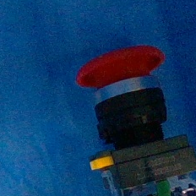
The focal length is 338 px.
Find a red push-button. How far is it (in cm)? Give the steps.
Position in the image: (130, 67)
Edge pixels: (76, 77), (163, 53)
Apparent size = √((163 − 76)² + (77 − 53)²) = 90 px
Physical size ≈ 4.1 cm
Depth = focal length × physical size ÷ apparent size = 338 × 4.1 ÷ 90 = 15.4 cm
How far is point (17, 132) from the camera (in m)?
0.177
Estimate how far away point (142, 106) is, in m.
0.140
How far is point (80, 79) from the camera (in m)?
0.156
